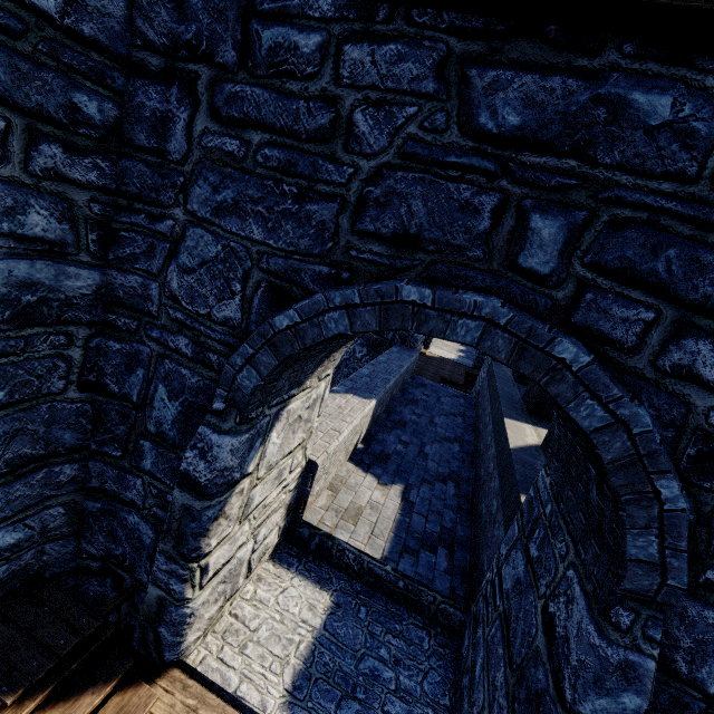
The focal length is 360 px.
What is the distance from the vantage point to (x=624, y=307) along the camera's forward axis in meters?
1.98

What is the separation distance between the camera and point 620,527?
6.98 feet

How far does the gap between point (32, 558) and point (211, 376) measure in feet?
8.70

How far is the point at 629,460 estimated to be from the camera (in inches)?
79.5

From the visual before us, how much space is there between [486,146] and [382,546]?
5.30 meters

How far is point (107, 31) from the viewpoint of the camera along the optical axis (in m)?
2.42

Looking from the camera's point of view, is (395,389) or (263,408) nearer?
(263,408)

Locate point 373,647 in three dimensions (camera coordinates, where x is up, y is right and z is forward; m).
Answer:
(-3.61, 0.20, 4.43)

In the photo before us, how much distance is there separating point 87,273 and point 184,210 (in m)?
0.96

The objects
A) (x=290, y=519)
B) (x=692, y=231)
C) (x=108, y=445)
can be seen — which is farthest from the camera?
(x=290, y=519)

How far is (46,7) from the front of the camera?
2148mm

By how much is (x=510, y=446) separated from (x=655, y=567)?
4.11 m

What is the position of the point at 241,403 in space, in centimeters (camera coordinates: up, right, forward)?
(-37, -91, 283)

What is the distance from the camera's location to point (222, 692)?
3.64 meters

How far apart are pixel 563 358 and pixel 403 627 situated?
15.0ft

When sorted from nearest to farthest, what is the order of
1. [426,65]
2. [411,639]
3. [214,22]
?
[426,65], [214,22], [411,639]

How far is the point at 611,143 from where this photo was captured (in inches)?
73.6

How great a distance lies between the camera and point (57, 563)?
3.67 m

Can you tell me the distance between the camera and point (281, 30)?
90.2 inches

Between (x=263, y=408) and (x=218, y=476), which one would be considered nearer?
(x=218, y=476)

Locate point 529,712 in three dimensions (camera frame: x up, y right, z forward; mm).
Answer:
(-2587, 1255, 2600)

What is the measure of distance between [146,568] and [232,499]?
55.2 inches
